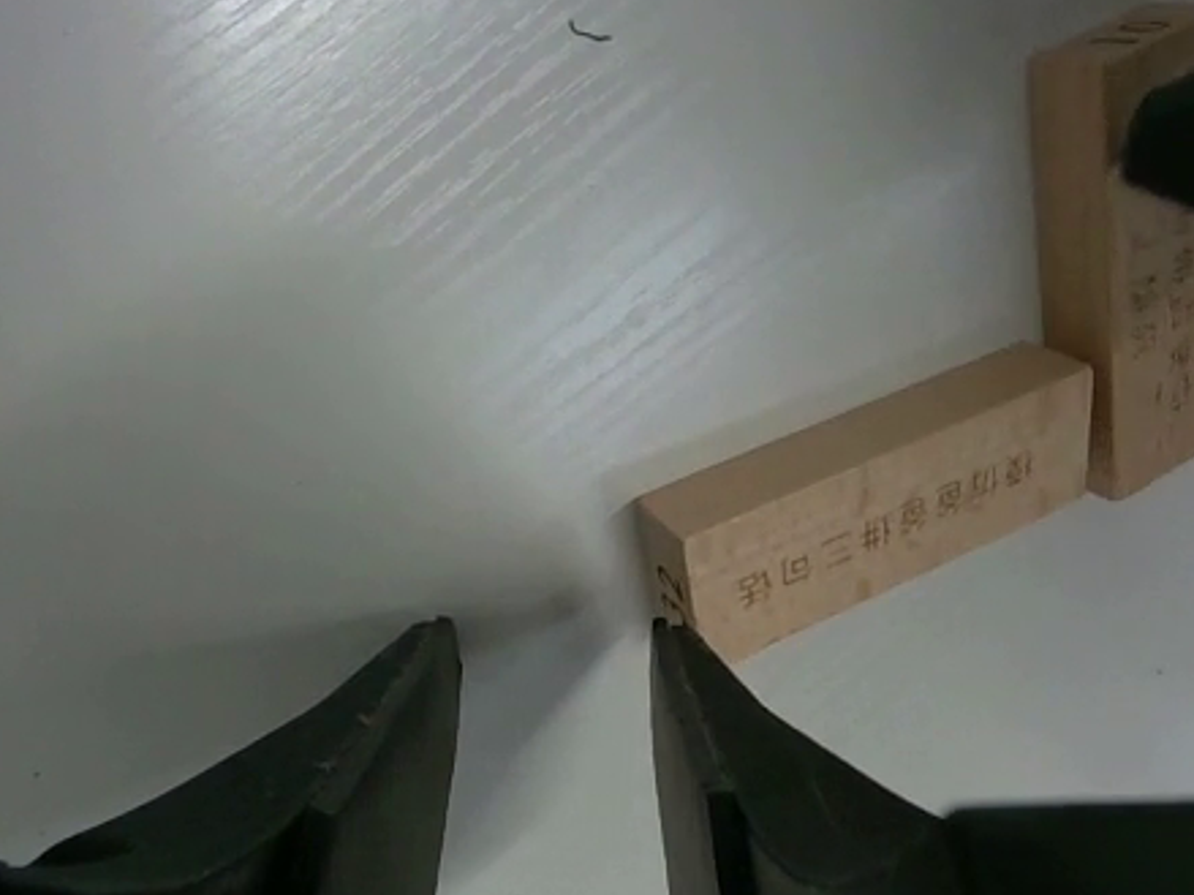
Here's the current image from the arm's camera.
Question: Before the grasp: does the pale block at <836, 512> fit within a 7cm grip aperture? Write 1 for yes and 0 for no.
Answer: 1

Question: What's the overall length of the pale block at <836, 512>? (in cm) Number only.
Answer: 7.6

